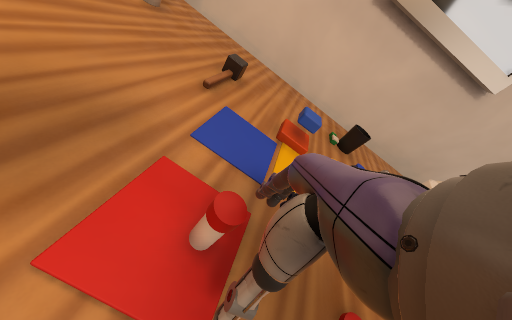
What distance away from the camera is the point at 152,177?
20.9 cm

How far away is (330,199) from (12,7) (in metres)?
0.471

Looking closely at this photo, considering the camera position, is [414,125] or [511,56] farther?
[414,125]

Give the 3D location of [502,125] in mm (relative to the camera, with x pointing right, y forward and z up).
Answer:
(982, 729, 137)

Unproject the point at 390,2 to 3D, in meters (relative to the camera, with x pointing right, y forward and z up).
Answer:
(0.461, 0.627, 0.540)

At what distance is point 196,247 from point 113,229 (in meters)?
0.075

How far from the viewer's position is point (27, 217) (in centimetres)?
14.1

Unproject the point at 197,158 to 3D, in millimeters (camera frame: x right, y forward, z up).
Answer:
(-85, 267, 2)

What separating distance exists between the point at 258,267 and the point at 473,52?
96.9 cm

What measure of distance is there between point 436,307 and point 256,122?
1.348 ft

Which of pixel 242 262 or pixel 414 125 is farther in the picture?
pixel 414 125

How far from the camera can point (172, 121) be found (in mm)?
285

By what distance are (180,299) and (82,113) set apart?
0.757 ft

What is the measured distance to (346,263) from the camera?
0.200 feet

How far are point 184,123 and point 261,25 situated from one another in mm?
699

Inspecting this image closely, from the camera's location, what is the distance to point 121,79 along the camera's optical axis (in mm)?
282

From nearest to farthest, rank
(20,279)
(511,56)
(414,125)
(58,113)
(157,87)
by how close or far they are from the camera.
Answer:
(20,279) → (58,113) → (157,87) → (511,56) → (414,125)

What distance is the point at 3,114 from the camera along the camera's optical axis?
0.569 feet

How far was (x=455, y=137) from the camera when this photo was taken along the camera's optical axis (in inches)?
31.36

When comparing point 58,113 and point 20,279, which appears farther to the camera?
point 58,113

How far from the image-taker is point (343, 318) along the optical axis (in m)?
0.226

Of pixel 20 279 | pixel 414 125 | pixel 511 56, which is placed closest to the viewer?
pixel 20 279

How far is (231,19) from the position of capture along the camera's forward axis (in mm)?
780
